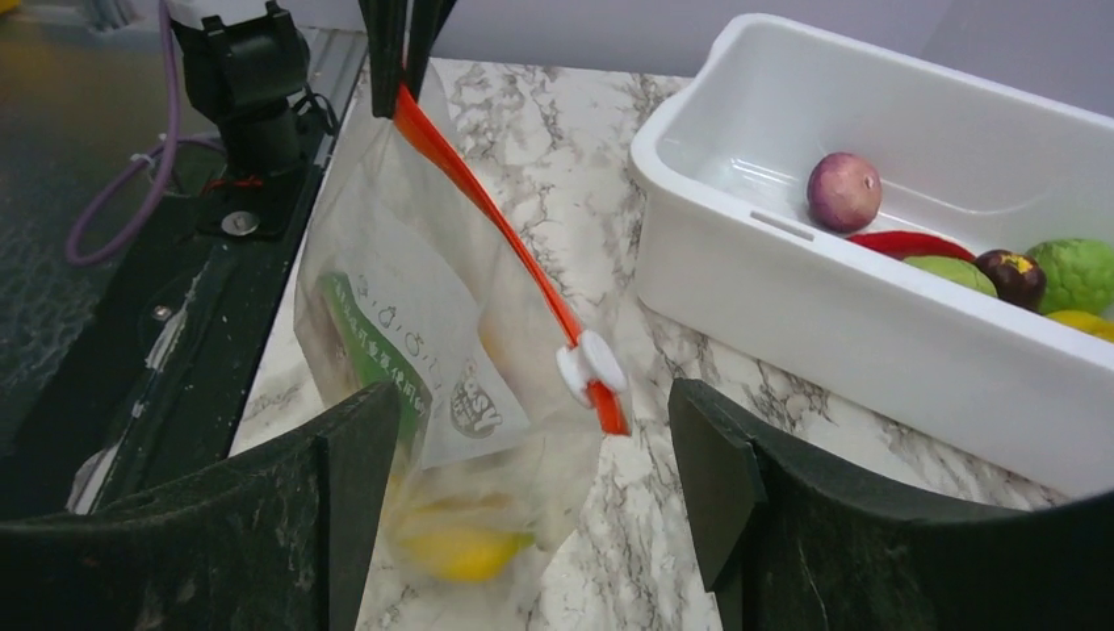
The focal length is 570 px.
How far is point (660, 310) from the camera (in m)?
0.461
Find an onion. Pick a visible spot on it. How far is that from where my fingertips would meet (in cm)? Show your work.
Where the fingertips would meet: at (534, 389), depth ≈ 14.9 cm
Onion: at (845, 183), depth ≈ 52.4 cm
Ahead = object depth − fingertip depth = 52.4 − 14.9 = 37.5 cm
Right of the fingertips ≈ 27.0 cm
Down from the fingertips ≈ -14.4 cm
Total distance = √(ahead² + right² + down²) = √(37.5² + 27.0² + (-14.4)²) = 48.4 cm
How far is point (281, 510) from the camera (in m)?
0.084
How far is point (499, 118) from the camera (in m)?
0.638
